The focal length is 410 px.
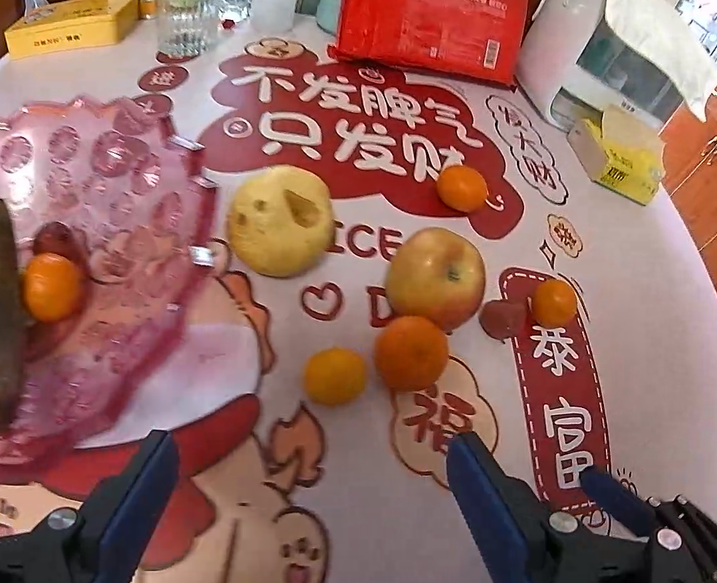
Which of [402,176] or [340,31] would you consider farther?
[340,31]

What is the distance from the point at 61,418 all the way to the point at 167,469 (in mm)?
97

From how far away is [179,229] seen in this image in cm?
20.7

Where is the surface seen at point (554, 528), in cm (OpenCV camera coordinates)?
(4.4, 4.9, 7.1)

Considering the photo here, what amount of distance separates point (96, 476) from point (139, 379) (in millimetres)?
85

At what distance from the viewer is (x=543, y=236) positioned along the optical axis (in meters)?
0.386

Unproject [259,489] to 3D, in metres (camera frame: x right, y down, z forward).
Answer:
(-0.052, 0.106, 0.197)

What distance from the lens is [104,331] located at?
0.705 feet

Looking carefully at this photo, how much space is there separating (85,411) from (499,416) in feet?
0.823

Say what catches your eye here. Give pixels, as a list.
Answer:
- table [663,292]

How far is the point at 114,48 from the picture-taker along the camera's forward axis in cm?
39.1

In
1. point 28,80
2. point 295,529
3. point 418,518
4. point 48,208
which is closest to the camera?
point 295,529

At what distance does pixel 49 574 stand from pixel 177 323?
125 mm

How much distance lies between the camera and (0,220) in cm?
15.9

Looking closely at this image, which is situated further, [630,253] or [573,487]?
[630,253]

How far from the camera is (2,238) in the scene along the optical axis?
16.1 cm

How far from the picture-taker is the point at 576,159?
51.9 cm

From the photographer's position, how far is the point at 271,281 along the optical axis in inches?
10.52
